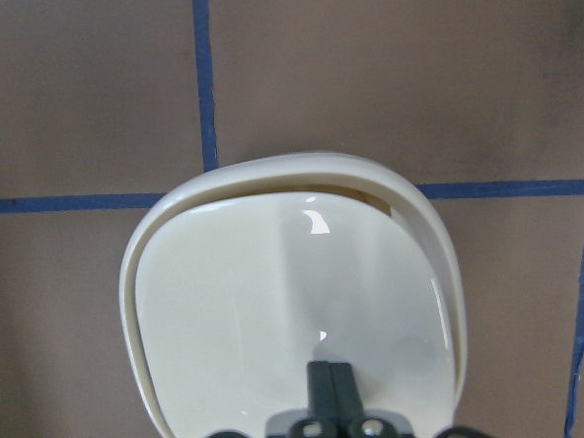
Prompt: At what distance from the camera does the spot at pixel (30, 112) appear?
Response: Looks like 11.7 inches.

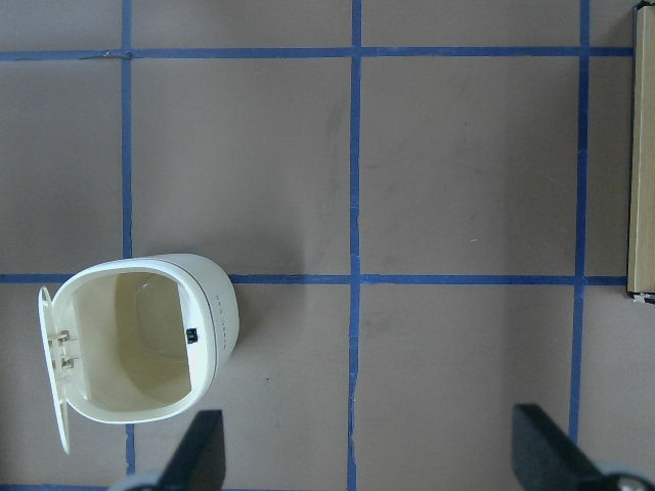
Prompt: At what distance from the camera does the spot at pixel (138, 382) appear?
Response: Looks like 17.9 inches.

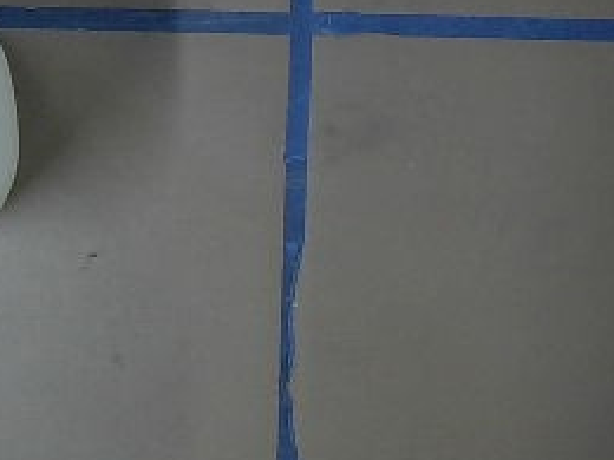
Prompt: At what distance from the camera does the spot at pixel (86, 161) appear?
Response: Looks like 19.5 inches.

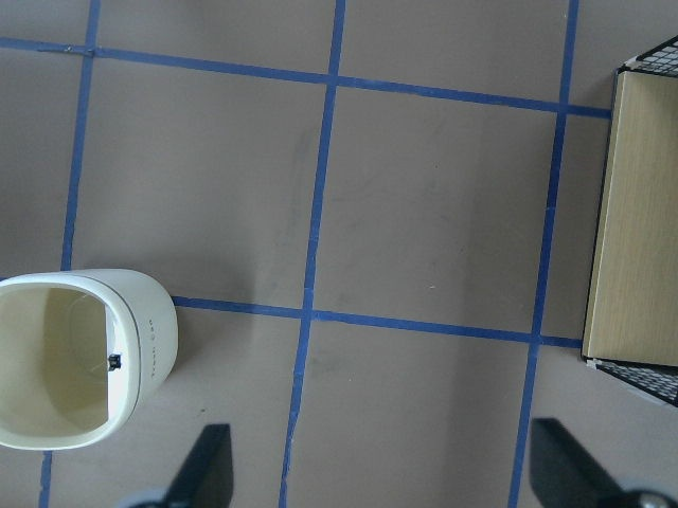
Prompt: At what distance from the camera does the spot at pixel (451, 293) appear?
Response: Looks like 19.6 inches.

